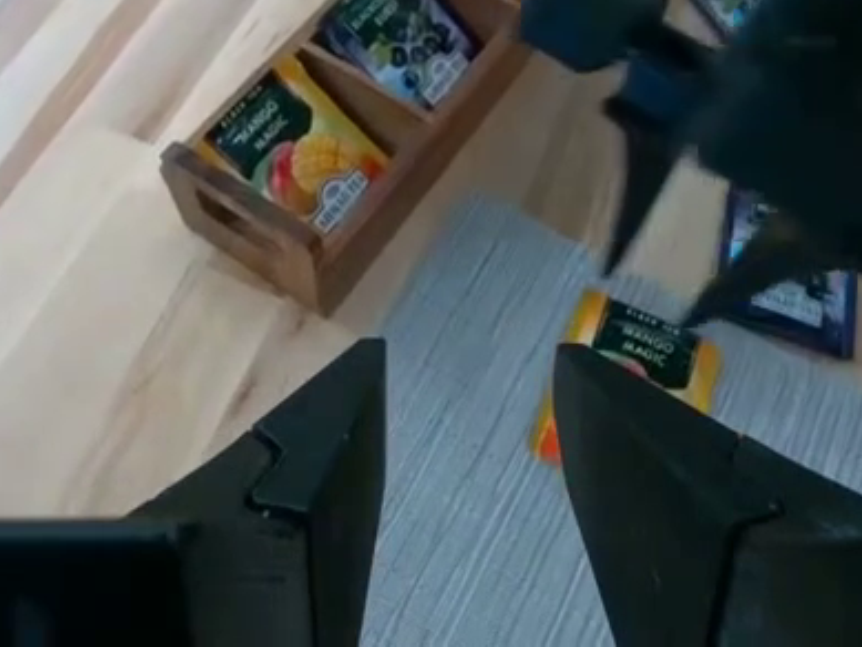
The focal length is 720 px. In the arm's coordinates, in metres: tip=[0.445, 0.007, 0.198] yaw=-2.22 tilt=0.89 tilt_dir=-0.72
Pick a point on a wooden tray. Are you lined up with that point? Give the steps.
Wooden tray: at (238, 182)
Spot straight below the gripper: (403, 555)
Gap right in the picture ≈ -0.068 m
Gap up in the picture ≈ 0.119 m
Picture right, in the arm's axes = (cos(yaw), sin(yaw)) = (cos(-2.22), sin(-2.22)) = (-0.605, -0.797)
Picture up, in the arm's axes = (-sin(yaw), cos(yaw)) = (0.797, -0.605)
Move = gap right × picture right + gap up × picture up = -0.068 × (-0.605, -0.797) + 0.119 × (0.797, -0.605) = (0.136, -0.018) m
Target = tip + move = (0.445, 0.007) + (0.136, -0.018) = (0.581, -0.011) m
Distance to move = √(0.136² + (-0.018)²) = 0.137 m
Lined up (within 0.02 m)? 0.137 ≥ 0.02, so no
